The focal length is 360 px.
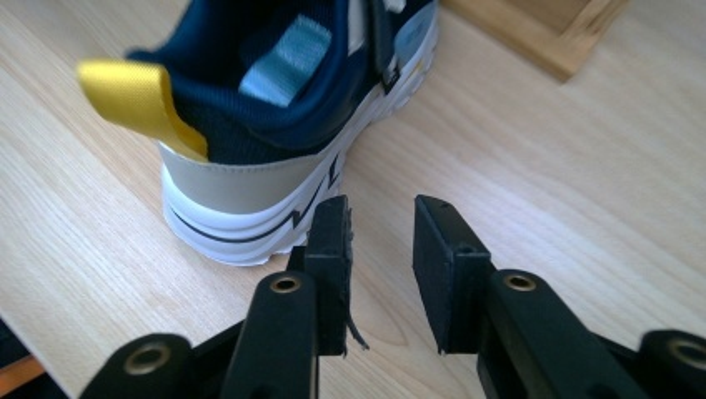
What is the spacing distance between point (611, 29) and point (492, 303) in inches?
10.44

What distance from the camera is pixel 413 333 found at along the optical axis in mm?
179

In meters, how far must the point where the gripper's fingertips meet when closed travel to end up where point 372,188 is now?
0.091

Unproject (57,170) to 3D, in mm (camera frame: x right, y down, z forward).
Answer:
(-164, -16, 200)

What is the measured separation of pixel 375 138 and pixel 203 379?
168 millimetres

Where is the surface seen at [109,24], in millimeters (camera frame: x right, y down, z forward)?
(-158, -114, 233)

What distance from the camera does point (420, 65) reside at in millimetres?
209

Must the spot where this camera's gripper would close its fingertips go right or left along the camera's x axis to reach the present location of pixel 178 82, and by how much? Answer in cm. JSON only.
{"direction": "left", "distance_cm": 5.5}

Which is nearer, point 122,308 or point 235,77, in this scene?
point 235,77

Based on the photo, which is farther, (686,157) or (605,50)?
(605,50)

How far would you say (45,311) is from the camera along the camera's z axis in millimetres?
177

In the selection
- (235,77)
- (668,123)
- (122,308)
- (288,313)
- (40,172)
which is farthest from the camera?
(668,123)

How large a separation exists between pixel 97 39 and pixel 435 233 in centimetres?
25.7

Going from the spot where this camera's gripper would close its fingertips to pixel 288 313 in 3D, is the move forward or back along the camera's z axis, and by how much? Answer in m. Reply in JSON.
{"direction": "back", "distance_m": 0.049}

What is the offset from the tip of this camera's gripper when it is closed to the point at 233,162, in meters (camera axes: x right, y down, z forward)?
(-0.050, -0.019, 0.012)

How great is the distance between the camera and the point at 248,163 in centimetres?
12.7

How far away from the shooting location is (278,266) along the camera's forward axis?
187 mm

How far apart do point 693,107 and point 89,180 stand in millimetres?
363

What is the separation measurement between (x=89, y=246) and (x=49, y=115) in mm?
88

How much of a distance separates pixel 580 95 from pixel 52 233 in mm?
314

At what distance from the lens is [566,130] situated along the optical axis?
0.712 ft

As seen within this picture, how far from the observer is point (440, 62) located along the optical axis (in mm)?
230

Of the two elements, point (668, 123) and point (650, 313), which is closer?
point (650, 313)

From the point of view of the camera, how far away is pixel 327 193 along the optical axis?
0.188 meters

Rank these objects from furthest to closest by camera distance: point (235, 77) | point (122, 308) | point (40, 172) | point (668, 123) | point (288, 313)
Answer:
point (668, 123) → point (40, 172) → point (122, 308) → point (235, 77) → point (288, 313)

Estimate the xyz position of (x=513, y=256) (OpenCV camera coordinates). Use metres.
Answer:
(0.086, 0.031, 0.192)

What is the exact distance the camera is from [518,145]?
0.213 meters
